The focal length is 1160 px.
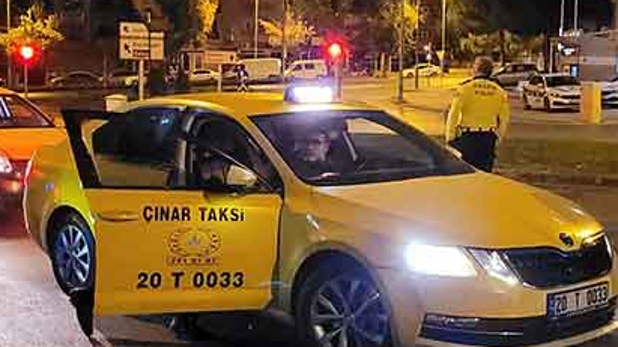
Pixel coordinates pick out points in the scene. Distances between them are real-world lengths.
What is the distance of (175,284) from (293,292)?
702 mm

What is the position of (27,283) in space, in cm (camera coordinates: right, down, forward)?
(-227, 89, 931)

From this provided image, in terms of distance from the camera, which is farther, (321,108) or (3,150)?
(3,150)

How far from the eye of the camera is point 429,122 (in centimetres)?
3247

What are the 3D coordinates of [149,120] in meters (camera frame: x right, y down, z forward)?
(-1.12, -0.37, 8.19)

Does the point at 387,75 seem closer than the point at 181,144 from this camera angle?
No

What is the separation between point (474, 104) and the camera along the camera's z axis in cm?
1145

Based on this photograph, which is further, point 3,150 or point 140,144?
point 3,150

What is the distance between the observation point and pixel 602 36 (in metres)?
64.8

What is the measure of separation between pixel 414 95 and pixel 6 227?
3580 cm

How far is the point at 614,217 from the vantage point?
13.6m

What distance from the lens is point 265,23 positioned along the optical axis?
248ft

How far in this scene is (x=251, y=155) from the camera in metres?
7.19

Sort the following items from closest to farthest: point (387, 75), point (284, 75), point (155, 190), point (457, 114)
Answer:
point (155, 190)
point (457, 114)
point (284, 75)
point (387, 75)

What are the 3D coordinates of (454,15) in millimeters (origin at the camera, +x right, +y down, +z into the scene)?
(9932, -10749, 79891)

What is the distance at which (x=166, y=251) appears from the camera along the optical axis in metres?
6.80

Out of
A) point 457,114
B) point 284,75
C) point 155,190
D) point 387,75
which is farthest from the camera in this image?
point 387,75

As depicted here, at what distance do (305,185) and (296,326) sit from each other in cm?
83

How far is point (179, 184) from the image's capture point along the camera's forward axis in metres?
7.09

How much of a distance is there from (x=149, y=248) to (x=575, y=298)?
2440 mm

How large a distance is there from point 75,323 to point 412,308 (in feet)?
9.24

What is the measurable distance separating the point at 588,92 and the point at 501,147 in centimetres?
1335

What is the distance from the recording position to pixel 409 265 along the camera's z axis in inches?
244
